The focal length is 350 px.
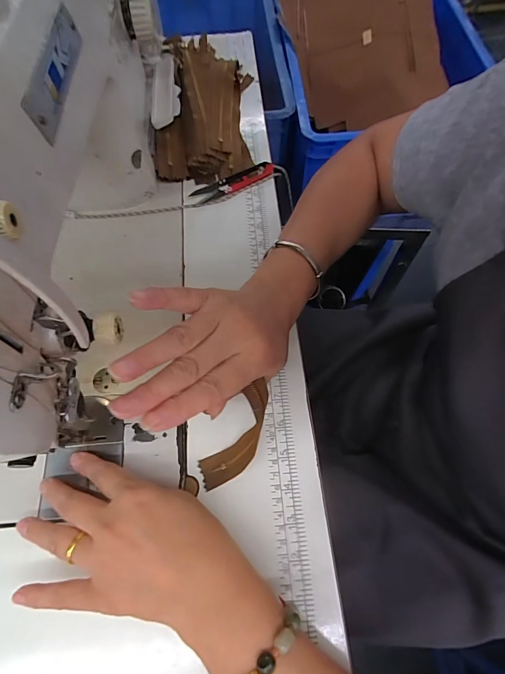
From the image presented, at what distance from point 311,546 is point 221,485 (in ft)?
0.27

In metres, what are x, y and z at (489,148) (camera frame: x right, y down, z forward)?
(0.172, -0.135, 0.264)

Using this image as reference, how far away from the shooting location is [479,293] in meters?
0.27

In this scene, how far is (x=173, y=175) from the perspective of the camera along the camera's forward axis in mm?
431

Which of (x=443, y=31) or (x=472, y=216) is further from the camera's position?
(x=443, y=31)

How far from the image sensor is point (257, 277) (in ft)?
0.99

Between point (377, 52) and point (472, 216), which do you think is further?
point (377, 52)

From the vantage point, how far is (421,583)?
1.068 ft

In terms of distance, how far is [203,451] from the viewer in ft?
0.97

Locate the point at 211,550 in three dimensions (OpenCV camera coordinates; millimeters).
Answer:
(-27, 141, 223)

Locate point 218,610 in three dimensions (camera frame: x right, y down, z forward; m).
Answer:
(-0.021, 0.167, 0.204)

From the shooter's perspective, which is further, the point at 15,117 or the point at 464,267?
the point at 464,267

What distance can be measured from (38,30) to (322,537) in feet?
1.24

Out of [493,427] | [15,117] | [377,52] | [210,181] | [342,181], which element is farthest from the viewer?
[377,52]

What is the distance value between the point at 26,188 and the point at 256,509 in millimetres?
262

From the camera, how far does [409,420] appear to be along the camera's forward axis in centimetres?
43.0

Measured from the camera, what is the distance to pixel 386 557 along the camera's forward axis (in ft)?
1.06

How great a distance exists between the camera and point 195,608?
205 millimetres

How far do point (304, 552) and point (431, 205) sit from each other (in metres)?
0.31

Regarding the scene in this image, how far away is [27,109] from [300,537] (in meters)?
0.33

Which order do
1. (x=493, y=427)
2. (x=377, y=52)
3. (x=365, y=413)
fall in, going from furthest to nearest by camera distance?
(x=377, y=52) > (x=365, y=413) > (x=493, y=427)

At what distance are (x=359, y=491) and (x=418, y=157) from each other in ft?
1.05

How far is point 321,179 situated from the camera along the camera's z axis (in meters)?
0.36
